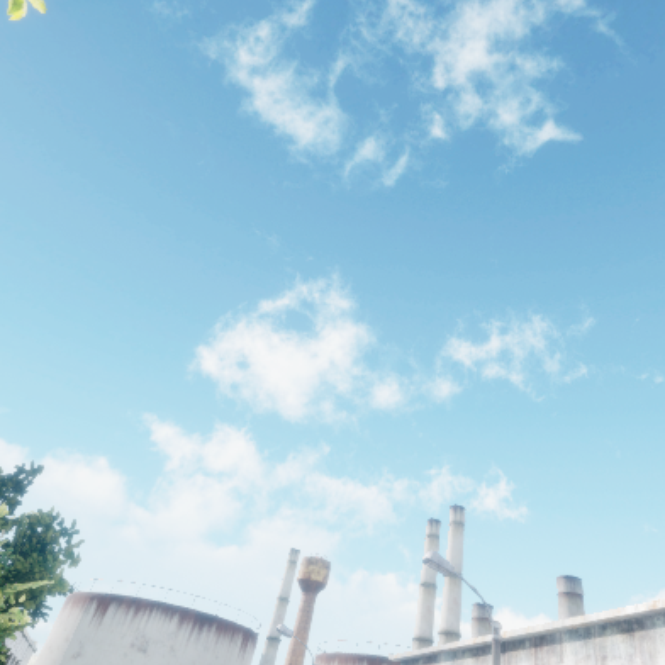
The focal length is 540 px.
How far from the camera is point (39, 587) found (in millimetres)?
12566

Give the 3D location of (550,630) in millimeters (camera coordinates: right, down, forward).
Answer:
(8012, 10395, 19378)

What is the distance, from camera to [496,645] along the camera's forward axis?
15.5m

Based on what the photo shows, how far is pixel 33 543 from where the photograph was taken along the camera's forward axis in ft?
41.8

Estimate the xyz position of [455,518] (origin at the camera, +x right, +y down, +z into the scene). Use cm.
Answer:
(1743, 2405, 7281)

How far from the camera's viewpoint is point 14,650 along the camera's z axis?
6298cm

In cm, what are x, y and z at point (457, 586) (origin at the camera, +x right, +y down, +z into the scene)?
(1638, 3048, 6811)

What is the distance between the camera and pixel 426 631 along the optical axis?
2811 inches

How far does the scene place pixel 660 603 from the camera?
49.6ft

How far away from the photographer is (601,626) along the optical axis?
17544 millimetres

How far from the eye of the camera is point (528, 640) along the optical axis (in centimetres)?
2083

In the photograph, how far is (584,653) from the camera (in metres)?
17.9
